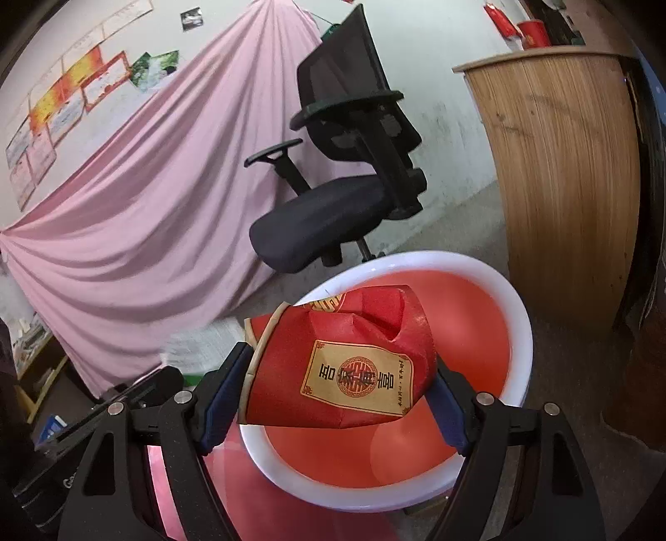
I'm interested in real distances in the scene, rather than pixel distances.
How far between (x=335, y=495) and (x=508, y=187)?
2.212 ft

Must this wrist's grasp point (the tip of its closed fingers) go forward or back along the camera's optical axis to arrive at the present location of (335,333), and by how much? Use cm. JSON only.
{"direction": "back", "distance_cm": 2.2}

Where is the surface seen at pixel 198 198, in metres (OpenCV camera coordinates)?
(-0.512, -0.309, 0.867)

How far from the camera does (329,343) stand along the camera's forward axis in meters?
0.105

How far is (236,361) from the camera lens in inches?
3.78

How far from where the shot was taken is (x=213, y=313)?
0.991 m

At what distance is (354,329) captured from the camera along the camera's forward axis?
0.351ft

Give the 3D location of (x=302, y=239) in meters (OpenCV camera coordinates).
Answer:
(-0.050, -0.068, 0.453)

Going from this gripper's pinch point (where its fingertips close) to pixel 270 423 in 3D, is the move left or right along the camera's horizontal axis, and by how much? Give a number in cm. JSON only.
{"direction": "left", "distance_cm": 2.6}

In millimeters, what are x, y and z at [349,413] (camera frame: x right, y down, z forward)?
(7, 53, 90)

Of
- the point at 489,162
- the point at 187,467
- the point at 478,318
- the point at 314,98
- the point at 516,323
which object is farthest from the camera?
the point at 489,162

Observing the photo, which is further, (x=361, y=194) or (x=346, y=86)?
(x=346, y=86)

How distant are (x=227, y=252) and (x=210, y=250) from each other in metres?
0.071

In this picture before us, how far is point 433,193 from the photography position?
128.7cm

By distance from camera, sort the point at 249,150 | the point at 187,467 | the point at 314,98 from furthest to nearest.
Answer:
the point at 249,150 > the point at 314,98 > the point at 187,467

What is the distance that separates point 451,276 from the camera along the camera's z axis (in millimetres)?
253

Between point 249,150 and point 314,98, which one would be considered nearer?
point 314,98

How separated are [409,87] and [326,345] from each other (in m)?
1.452

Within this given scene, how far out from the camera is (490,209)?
3.949 feet

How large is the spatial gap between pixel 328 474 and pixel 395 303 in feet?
0.466

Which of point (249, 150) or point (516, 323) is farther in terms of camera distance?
point (249, 150)

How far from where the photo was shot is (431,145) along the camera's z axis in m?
1.186

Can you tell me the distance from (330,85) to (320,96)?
7.9 centimetres

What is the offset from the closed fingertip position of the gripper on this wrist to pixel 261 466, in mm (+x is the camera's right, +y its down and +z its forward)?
(-54, 108, 23)

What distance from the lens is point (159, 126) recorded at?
711 mm

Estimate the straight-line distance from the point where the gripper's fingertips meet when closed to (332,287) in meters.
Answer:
0.203

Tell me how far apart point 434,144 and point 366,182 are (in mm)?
899
